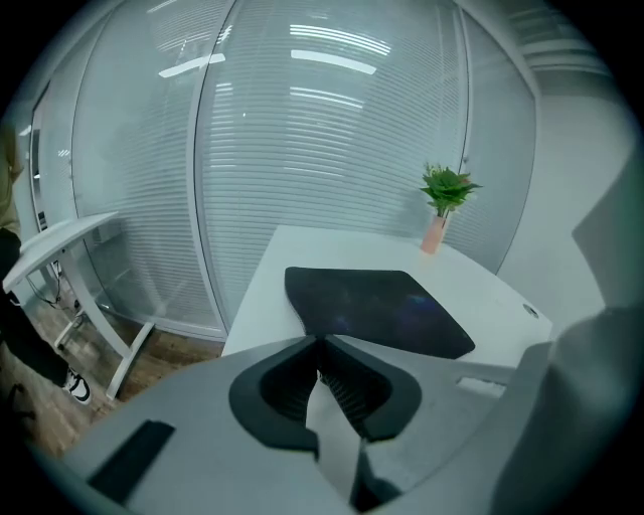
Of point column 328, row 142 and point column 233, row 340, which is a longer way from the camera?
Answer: point column 328, row 142
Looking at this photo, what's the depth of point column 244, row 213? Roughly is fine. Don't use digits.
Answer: twenty-one inches
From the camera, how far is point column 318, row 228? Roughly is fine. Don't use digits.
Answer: twenty-two inches
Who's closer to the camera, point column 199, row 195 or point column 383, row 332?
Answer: point column 383, row 332
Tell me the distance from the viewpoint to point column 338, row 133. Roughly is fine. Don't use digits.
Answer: seventeen inches
